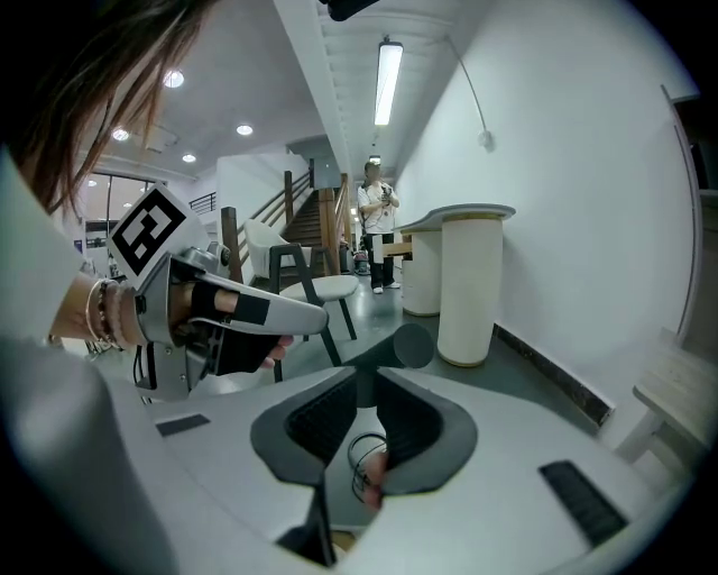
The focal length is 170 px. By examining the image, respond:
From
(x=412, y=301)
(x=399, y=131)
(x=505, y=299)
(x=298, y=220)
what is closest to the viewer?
(x=505, y=299)

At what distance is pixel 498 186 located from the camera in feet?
2.628

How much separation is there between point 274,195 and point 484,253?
12.042 feet

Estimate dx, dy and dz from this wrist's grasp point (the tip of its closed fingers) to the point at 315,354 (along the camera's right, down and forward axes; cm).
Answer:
(-27.4, 34.9, 82.2)

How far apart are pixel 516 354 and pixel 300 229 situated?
3.697m

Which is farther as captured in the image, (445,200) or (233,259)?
(233,259)

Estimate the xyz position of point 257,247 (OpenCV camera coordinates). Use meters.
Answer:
(-0.397, -0.140, 0.565)

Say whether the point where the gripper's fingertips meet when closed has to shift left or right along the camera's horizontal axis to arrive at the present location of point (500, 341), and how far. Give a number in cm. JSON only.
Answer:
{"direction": "right", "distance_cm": 87.3}

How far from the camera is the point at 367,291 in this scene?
90.25 inches

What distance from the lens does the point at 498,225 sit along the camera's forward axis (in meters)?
0.579

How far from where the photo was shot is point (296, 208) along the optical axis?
3.897m

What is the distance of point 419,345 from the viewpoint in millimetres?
156

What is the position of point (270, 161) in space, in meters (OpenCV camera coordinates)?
(-1.905, -2.538, 2.765)

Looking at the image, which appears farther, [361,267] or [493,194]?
[361,267]

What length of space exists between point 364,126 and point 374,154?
90.4 cm

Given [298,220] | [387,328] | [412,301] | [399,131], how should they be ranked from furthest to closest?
[298,220] > [399,131] > [412,301] > [387,328]

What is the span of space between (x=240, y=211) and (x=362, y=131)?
2.301m

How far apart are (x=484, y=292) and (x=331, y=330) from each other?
1.012m

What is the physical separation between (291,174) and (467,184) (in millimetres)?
3984

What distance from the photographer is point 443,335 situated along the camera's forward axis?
32.30 inches

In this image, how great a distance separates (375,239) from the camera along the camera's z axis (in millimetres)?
1336

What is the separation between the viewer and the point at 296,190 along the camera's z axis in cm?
387.6

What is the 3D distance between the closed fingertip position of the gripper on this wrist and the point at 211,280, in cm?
11.1

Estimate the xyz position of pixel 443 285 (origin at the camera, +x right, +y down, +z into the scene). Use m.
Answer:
(0.393, 0.003, 0.795)

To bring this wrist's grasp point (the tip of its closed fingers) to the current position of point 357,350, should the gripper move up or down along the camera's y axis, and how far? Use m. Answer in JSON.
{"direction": "down", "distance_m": 0.338}

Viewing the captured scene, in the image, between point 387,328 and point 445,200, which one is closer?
point 387,328

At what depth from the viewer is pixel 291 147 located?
4361mm
